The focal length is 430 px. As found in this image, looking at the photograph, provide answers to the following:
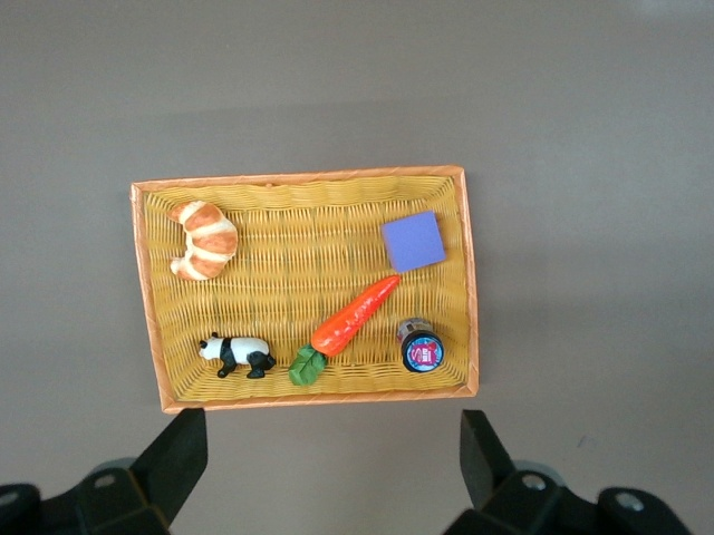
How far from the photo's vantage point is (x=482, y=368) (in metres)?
0.601

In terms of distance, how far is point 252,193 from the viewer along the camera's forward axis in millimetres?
530

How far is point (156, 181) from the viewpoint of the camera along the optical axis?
0.502 m

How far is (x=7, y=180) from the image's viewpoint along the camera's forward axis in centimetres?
55.9

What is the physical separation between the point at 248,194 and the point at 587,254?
1.500 ft

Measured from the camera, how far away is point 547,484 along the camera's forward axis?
103 millimetres

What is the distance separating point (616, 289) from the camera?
0.594 metres

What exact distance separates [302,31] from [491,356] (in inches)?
19.61

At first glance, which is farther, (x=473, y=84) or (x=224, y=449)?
(x=224, y=449)

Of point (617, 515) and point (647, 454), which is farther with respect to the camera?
point (647, 454)

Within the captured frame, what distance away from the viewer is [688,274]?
1.949ft

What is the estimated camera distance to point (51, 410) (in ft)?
1.942

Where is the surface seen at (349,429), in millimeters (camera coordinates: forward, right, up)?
(606, -15, -221)

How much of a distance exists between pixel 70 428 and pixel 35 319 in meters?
0.159

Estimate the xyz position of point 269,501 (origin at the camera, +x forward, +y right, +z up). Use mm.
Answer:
(614, -130, -328)

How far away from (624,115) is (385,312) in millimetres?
412

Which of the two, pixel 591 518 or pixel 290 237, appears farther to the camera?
pixel 290 237
